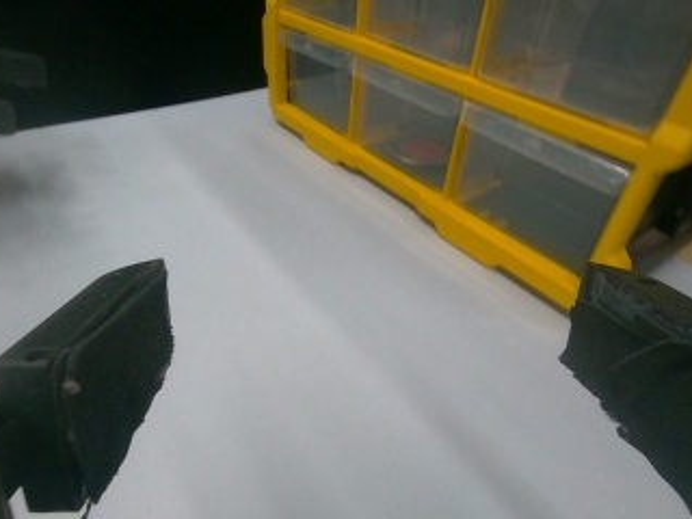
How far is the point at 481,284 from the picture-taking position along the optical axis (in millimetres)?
336

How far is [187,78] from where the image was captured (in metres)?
0.595

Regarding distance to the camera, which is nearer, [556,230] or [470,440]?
[470,440]

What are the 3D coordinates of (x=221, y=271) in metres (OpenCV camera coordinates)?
(-0.088, 0.008, 0.329)

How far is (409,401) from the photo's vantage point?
25.6 centimetres

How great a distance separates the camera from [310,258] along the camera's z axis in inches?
13.68

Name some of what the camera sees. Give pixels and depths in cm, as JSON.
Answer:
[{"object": "organizer", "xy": [513, 130], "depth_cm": 29.7}]

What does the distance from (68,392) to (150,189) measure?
1.262 feet

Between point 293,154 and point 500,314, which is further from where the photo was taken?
point 293,154

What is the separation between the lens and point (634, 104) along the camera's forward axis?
0.244m

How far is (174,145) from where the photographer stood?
1.565 feet

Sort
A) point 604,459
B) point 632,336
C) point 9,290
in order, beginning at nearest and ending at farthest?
point 632,336 → point 604,459 → point 9,290

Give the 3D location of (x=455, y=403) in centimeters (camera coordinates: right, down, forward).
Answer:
(5.8, 7.8, 25.7)

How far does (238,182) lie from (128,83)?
244 mm

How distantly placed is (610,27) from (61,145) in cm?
47.7

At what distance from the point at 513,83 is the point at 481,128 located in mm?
33

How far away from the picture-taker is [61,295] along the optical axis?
299mm

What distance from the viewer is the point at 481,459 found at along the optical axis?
23.2 cm
